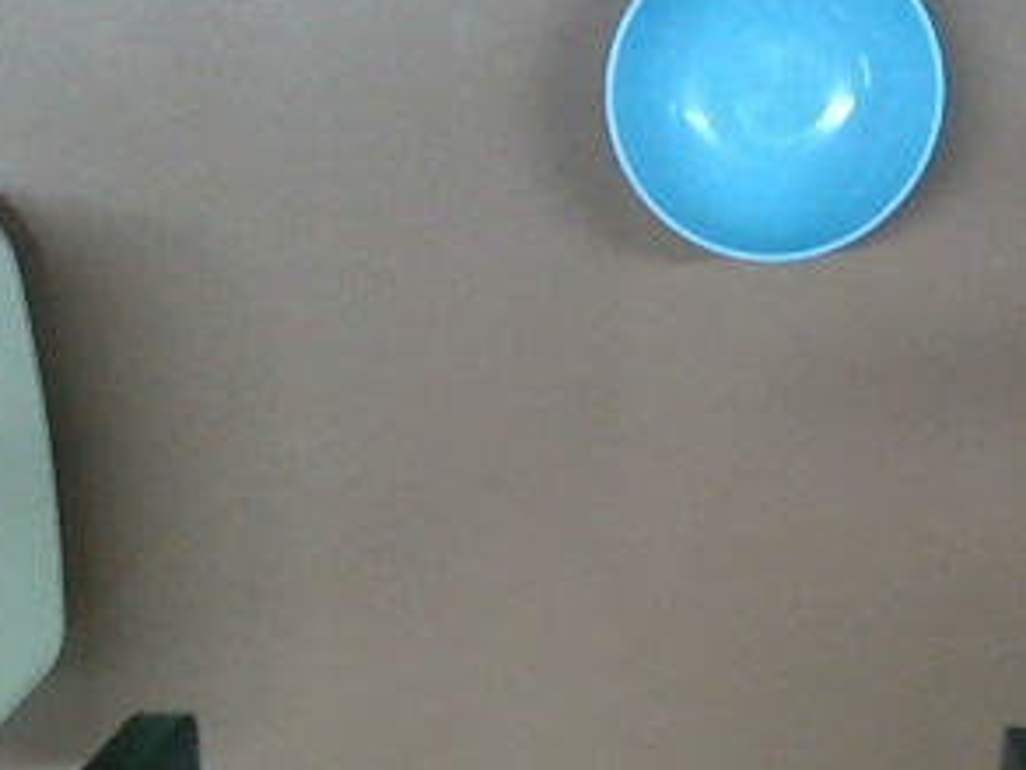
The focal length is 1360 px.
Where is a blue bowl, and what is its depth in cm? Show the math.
Pixel: (772, 71)
Endpoints: (607, 91), (943, 91)
Size in pixels = 943 - 607 = 336 px
Actual size ≈ 13.6 cm
Depth = focal length × actual size / size in pixels = 1360 × 13.6 / 336 = 55.0 cm
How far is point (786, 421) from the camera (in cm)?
63.1
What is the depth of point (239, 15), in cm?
59.3
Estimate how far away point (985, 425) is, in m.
0.631
